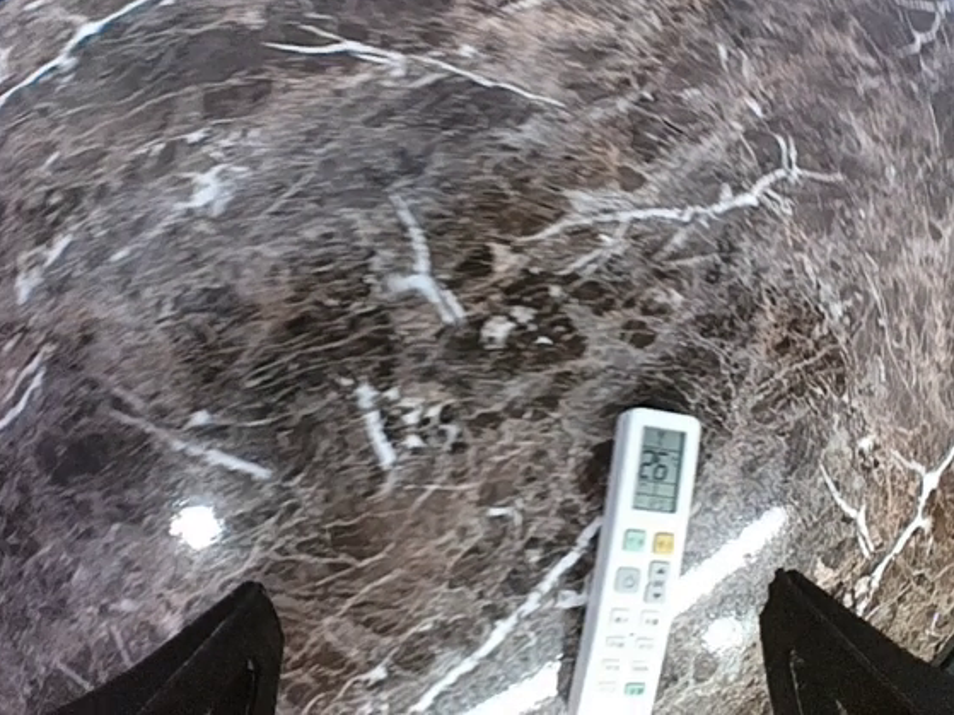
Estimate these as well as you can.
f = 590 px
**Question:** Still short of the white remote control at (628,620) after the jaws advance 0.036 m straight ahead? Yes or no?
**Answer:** Yes

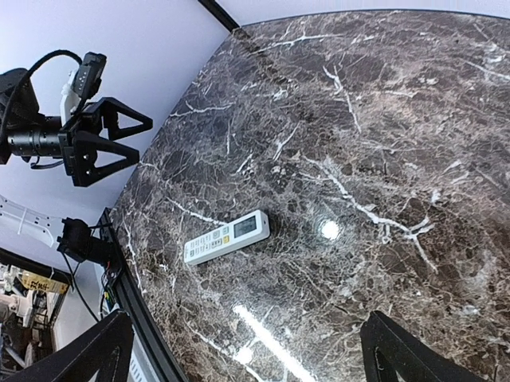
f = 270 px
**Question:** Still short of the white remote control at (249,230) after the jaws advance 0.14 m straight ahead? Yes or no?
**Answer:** Yes

